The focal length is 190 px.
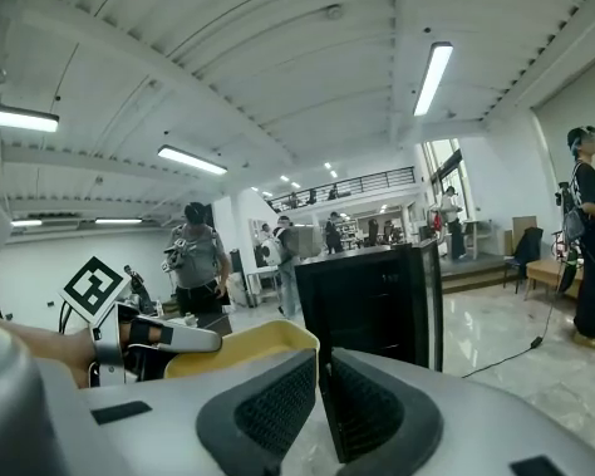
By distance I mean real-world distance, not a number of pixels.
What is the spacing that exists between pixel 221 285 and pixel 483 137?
15.922 feet

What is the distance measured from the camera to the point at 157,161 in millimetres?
2701

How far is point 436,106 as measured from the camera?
7.199 feet

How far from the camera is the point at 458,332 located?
1.361 meters

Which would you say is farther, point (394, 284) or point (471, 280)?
point (471, 280)

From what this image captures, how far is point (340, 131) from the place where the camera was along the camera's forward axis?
2.967 metres

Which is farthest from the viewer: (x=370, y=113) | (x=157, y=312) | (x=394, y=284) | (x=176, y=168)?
(x=176, y=168)

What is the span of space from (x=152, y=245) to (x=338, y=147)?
5238 mm

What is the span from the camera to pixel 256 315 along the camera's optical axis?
3308 millimetres

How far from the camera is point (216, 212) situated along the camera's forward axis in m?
4.636

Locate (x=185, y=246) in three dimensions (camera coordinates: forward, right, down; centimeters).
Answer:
(155.7, -97.9, 6.2)

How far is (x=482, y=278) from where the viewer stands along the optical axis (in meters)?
2.190

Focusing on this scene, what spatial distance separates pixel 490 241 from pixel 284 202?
482.0cm

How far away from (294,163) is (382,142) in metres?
1.745

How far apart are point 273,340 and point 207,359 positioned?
0.301 feet

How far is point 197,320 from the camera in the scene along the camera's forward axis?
3.870 ft

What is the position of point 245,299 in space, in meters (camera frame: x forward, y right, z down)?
(4.122, -1.200, 1.370)

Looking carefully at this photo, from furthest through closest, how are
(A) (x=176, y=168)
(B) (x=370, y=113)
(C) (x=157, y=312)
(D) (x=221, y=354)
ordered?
(A) (x=176, y=168)
(B) (x=370, y=113)
(C) (x=157, y=312)
(D) (x=221, y=354)

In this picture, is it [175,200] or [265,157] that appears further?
[175,200]

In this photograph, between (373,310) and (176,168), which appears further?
(176,168)

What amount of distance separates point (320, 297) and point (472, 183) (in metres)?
4.473

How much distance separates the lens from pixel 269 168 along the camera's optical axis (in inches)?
153.65

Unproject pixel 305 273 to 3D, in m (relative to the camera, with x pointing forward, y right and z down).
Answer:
(0.601, 0.025, 0.113)
